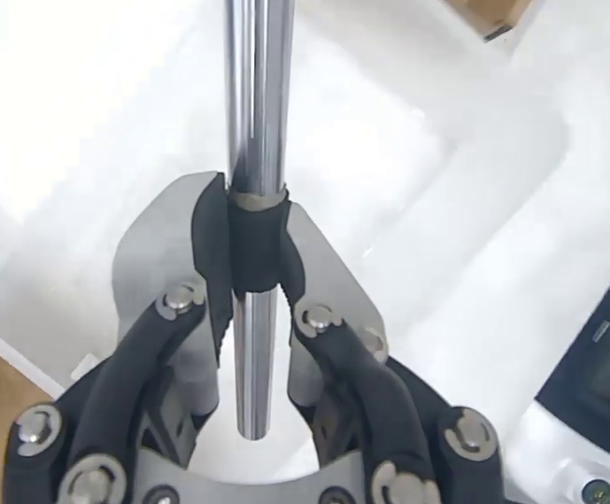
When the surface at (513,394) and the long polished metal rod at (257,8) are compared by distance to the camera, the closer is the long polished metal rod at (257,8).
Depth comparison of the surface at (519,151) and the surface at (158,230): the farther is the surface at (519,151).
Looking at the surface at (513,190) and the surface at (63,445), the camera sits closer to the surface at (63,445).
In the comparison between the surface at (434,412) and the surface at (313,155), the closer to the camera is the surface at (434,412).
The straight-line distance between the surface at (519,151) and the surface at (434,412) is 298 mm.
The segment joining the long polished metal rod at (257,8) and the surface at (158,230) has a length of 59 mm.
